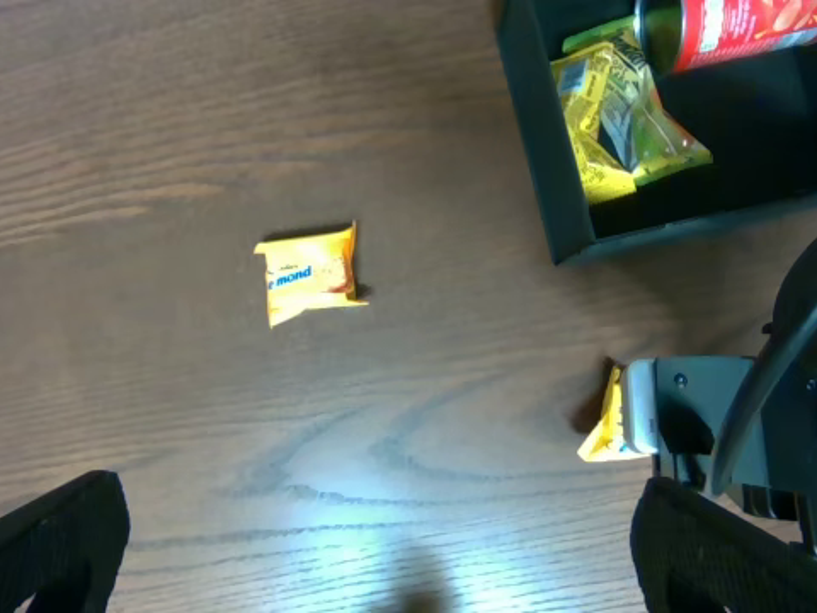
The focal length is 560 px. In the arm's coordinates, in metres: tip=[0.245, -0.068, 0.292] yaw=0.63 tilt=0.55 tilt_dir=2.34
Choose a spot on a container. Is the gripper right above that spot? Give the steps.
Container: at (800, 116)
Where the gripper would land: (407, 391)
Gap right in the picture ~ 0.272 m
Gap up in the picture ~ 0.194 m
Picture right, in the arm's axes = (cos(yaw), sin(yaw)) = (cos(0.63), sin(0.63)) = (0.808, 0.589)
Picture up, in the arm's axes = (-sin(yaw), cos(yaw)) = (-0.589, 0.808)
Move = gap right * picture right + gap up * picture up = 0.272 * (0.808, 0.589) + 0.194 * (-0.589, 0.808) = (0.106, 0.317) m
New position = tip + move = (0.245, -0.068) + (0.106, 0.317) = (0.351, 0.249) m
Distance to move = sqrt(0.106**2 + 0.317**2) = 0.334 m
Lined up (within 0.02 m)? 0.334 >= 0.02, so no
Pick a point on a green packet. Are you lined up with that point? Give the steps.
Green packet: at (656, 147)
Where the gripper would land: (407, 391)
Gap right in the picture ~ 0.161 m
Gap up in the picture ~ 0.162 m
Picture right, in the arm's axes = (cos(yaw), sin(yaw)) = (cos(0.63), sin(0.63)) = (0.808, 0.589)
Picture up, in the arm's axes = (-sin(yaw), cos(yaw)) = (-0.589, 0.808)
Move = gap right * picture right + gap up * picture up = 0.161 * (0.808, 0.589) + 0.162 * (-0.589, 0.808) = (0.035, 0.226) m
New position = tip + move = (0.245, -0.068) + (0.035, 0.226) = (0.280, 0.158) m
Distance to move = sqrt(0.035**2 + 0.226**2) = 0.229 m
Lined up (within 0.02 m)? 0.229 >= 0.02, so no
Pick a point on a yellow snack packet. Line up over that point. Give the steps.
Yellow snack packet: at (308, 261)
Where the gripper would land: (407, 391)
Gap right in the picture ~ -0.068 m
Gap up in the picture ~ 0.089 m
Picture right, in the arm's axes = (cos(yaw), sin(yaw)) = (cos(0.63), sin(0.63)) = (0.808, 0.589)
Picture up, in the arm's axes = (-sin(yaw), cos(yaw)) = (-0.589, 0.808)
Move = gap right * picture right + gap up * picture up = -0.068 * (0.808, 0.589) + 0.089 * (-0.589, 0.808) = (-0.107, 0.032) m
New position = tip + move = (0.245, -0.068) + (-0.107, 0.032) = (0.138, -0.036) m
Distance to move = sqrt((-0.107)**2 + 0.032**2) = 0.112 m
Lined up before the move (within 0.02 m)? 0.112 >= 0.02, so no
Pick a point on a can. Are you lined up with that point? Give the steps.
Can: at (695, 33)
Where the gripper would land: (407, 391)
Gap right in the picture ~ 0.174 m
Gap up in the picture ~ 0.222 m
Picture right, in the arm's axes = (cos(yaw), sin(yaw)) = (cos(0.63), sin(0.63)) = (0.808, 0.589)
Picture up, in the arm's axes = (-sin(yaw), cos(yaw)) = (-0.589, 0.808)
Move = gap right * picture right + gap up * picture up = 0.174 * (0.808, 0.589) + 0.222 * (-0.589, 0.808) = (0.010, 0.282) m
New position = tip + move = (0.245, -0.068) + (0.010, 0.282) = (0.255, 0.214) m
Distance to move = sqrt(0.010**2 + 0.282**2) = 0.282 m
Lined up (within 0.02 m)? 0.282 >= 0.02, so no
